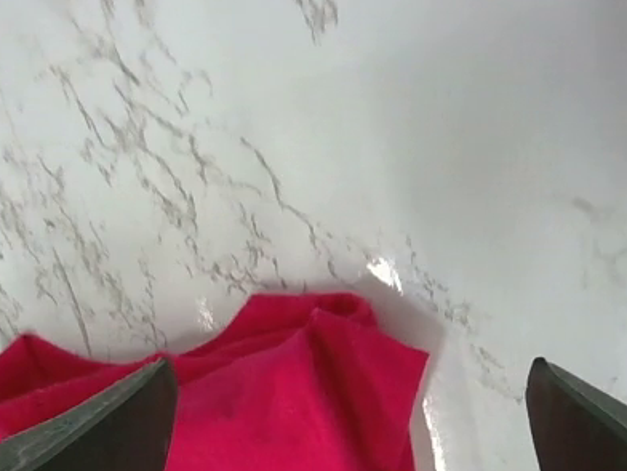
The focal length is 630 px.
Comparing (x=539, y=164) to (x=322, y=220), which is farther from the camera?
(x=322, y=220)

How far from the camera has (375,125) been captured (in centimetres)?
21.9

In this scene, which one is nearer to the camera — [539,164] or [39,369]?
[539,164]

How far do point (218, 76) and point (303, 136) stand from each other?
0.04m

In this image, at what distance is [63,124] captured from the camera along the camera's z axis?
0.902 feet

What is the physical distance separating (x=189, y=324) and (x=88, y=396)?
0.05 meters

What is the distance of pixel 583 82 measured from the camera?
190 mm

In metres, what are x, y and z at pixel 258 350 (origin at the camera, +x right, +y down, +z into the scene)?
(-0.021, 0.044, 0.236)

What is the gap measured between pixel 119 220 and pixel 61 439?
184 mm

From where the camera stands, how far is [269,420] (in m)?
0.21

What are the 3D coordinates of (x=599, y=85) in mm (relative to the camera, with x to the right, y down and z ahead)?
(87, -45, 188)

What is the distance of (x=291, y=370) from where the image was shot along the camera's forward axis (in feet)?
0.68

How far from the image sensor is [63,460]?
93 millimetres

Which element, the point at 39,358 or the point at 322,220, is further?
the point at 39,358

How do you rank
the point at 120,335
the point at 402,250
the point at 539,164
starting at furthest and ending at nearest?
the point at 120,335 → the point at 402,250 → the point at 539,164

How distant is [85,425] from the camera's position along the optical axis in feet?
0.34

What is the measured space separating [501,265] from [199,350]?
0.13 metres

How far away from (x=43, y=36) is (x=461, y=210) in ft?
0.61

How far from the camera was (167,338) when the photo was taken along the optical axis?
273 millimetres

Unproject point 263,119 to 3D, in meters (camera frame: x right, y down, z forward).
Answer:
(-0.018, -0.042, 0.236)

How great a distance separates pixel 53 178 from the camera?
28.3cm

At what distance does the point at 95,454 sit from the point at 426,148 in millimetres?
147

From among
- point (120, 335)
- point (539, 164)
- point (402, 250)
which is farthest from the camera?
point (120, 335)
